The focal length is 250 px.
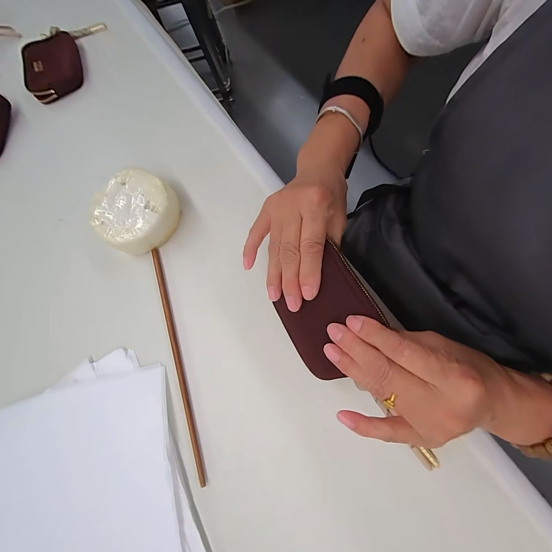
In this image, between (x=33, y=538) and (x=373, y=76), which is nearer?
(x=373, y=76)

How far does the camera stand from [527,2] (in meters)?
0.14

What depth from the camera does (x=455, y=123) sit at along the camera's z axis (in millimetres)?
167

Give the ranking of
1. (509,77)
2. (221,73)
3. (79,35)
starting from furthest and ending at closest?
(221,73) → (79,35) → (509,77)

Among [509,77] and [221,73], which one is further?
[221,73]

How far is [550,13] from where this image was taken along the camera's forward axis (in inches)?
4.52

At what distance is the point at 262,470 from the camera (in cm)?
26.4

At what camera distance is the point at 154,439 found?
2.125 feet

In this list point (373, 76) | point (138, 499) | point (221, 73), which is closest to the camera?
point (373, 76)

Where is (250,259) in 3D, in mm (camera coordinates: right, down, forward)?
(-24, -15, 229)

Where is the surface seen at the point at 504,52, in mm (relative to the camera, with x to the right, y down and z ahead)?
(121, -119, 133)

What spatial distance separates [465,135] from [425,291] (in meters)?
0.17

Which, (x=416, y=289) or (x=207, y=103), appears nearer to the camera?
(x=416, y=289)

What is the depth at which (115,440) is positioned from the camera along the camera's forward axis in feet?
2.06

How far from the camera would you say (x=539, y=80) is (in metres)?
0.13

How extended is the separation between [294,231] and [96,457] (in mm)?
746

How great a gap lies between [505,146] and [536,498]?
10.71 inches

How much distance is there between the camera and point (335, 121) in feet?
0.82

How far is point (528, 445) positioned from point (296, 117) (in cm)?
155.9

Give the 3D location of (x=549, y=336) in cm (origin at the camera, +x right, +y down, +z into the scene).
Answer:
(17.3, 3.8, 15.8)

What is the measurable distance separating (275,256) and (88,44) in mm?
512

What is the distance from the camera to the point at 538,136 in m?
0.13

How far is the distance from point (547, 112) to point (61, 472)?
0.91 meters
